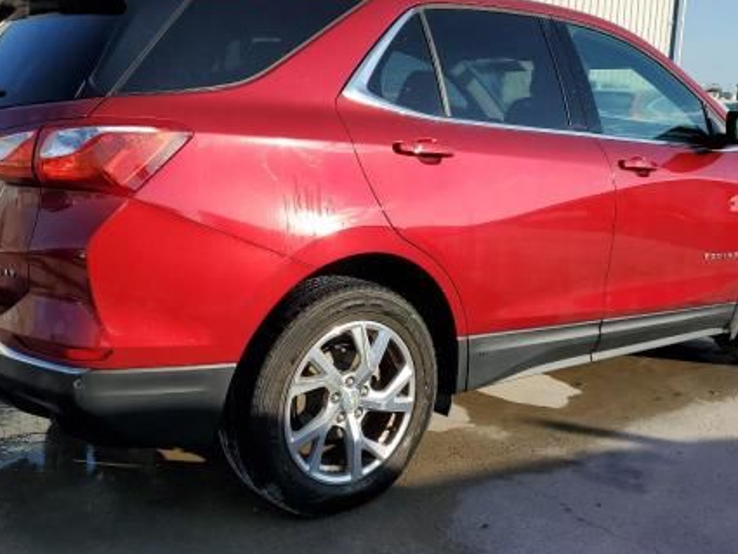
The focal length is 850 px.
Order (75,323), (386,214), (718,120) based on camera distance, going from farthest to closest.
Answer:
(718,120) > (386,214) > (75,323)

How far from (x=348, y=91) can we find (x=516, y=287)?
101cm

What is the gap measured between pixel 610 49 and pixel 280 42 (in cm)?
170

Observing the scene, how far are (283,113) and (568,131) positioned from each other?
4.37 ft

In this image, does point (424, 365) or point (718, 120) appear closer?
point (424, 365)

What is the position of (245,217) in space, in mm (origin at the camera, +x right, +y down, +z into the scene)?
(-356, -171, 2444)

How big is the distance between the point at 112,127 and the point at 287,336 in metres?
0.80

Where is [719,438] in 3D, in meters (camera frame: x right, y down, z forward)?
(1.51, 0.69, 3.66)

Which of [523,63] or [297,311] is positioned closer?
[297,311]

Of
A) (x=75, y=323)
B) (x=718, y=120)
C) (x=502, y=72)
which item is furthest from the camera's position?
(x=718, y=120)

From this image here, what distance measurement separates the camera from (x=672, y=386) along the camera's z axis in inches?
170

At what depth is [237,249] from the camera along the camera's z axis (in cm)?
244

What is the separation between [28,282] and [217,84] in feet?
2.58

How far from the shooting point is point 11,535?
8.95ft

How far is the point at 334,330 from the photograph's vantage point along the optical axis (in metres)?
2.71

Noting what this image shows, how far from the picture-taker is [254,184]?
2.46 m

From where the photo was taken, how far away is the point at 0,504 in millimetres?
2926

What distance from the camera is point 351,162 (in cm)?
266

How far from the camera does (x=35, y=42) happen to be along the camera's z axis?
2.70 m

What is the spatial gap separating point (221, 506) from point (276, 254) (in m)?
0.99

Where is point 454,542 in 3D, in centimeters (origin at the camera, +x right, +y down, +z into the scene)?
(27, 85, 276)

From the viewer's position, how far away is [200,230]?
2377 mm

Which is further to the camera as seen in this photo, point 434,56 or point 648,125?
point 648,125
